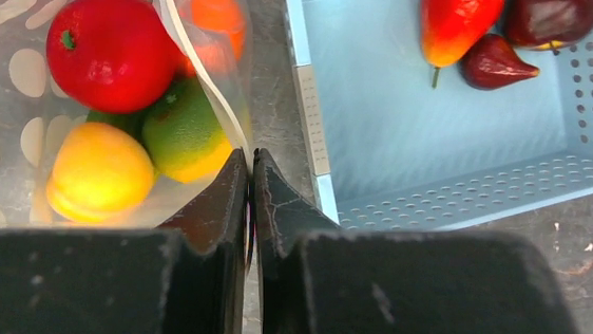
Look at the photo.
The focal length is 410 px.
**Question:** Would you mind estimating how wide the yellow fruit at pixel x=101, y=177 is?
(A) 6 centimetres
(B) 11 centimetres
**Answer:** (A)

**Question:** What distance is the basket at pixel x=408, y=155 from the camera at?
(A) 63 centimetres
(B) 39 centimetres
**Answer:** (B)

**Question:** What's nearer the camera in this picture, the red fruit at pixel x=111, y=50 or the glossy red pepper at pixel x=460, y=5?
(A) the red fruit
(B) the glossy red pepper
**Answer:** (A)

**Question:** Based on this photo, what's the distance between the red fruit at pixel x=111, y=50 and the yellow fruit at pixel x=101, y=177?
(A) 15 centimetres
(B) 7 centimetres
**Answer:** (B)

